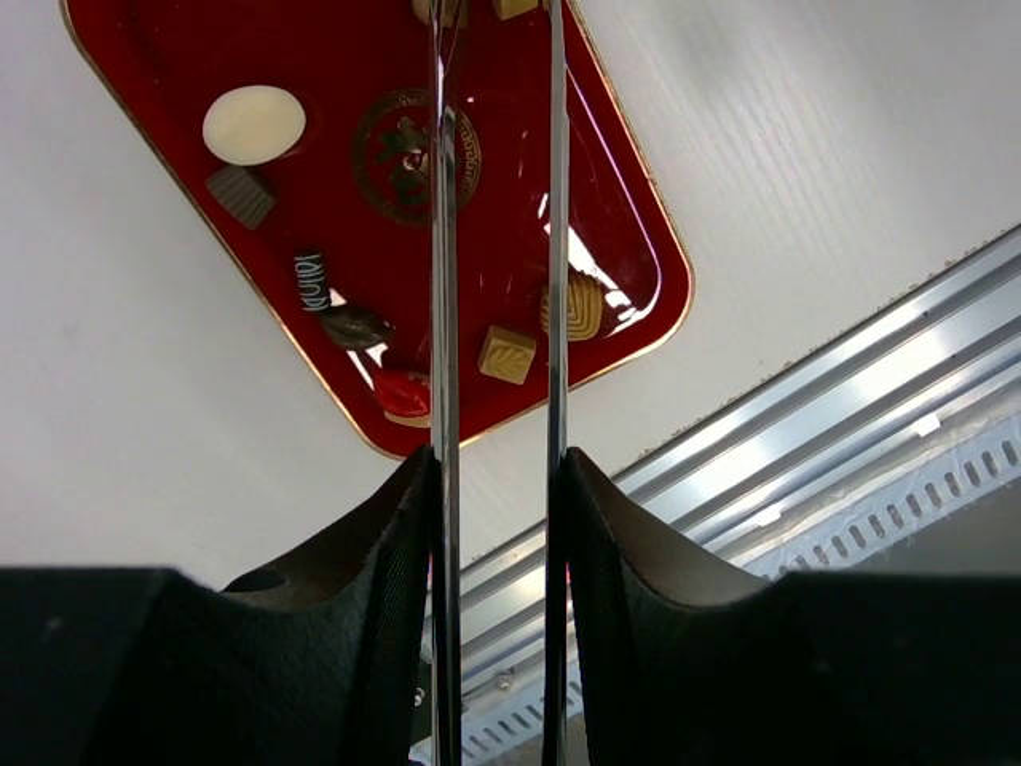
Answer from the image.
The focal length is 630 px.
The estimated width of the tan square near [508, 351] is 0.9 in.
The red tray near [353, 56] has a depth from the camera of 9.7 in.
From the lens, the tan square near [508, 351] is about 11.2 in away.
